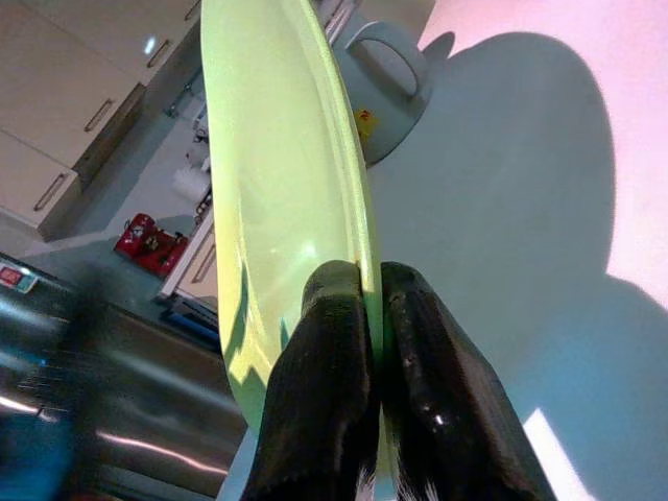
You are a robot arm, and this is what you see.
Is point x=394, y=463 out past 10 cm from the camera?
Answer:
No
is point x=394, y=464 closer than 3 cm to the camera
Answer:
No
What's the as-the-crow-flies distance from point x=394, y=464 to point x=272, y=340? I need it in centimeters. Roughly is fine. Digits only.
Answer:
13
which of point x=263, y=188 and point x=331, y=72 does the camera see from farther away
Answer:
point x=263, y=188
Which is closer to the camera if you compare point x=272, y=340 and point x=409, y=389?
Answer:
point x=409, y=389
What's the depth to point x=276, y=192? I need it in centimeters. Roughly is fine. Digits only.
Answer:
19
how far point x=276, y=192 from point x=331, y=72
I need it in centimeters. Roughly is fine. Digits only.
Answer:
12
